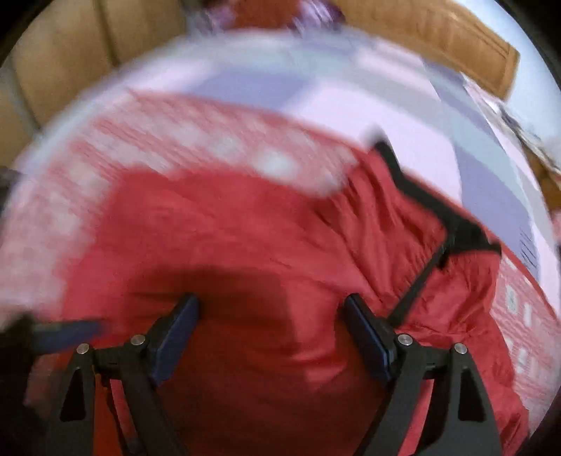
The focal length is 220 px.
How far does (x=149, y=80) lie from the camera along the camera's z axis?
49.3cm

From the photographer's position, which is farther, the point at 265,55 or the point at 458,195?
the point at 265,55

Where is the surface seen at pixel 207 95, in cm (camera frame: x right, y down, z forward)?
(-14.9, -30.6, 37.8)

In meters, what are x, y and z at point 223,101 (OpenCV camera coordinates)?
(-0.101, -0.263, 0.353)

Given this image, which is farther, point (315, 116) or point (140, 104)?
point (140, 104)

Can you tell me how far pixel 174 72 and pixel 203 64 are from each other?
10.4 cm

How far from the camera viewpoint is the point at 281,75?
43.0cm

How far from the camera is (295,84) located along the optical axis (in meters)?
0.397

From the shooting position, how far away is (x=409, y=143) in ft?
0.979

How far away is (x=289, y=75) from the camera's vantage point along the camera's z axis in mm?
428

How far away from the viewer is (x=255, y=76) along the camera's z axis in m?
0.425

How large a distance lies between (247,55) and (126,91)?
44.2cm

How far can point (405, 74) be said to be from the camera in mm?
555

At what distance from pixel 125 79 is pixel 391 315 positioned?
3.706ft

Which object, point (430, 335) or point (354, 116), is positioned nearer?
point (430, 335)

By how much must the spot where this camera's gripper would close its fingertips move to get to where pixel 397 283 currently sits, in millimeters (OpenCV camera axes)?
(83, -4, 1)

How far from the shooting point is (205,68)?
0.494 m

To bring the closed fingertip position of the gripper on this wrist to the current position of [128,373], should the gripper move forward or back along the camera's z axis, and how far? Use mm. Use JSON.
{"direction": "back", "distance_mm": 79}

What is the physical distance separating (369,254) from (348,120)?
0.948 ft

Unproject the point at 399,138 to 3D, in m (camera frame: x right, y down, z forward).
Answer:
(0.215, -0.170, 0.303)

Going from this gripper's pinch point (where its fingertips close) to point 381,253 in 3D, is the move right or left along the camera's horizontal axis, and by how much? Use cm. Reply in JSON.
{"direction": "right", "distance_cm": 7.3}

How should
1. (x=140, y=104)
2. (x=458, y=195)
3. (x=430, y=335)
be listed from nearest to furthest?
(x=430, y=335)
(x=458, y=195)
(x=140, y=104)

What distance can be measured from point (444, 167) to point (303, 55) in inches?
24.25

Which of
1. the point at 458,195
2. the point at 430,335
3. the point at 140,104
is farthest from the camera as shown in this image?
the point at 140,104

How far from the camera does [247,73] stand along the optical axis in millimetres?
441

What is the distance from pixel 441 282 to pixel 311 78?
1.683ft

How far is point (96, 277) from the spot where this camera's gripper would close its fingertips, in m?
0.140
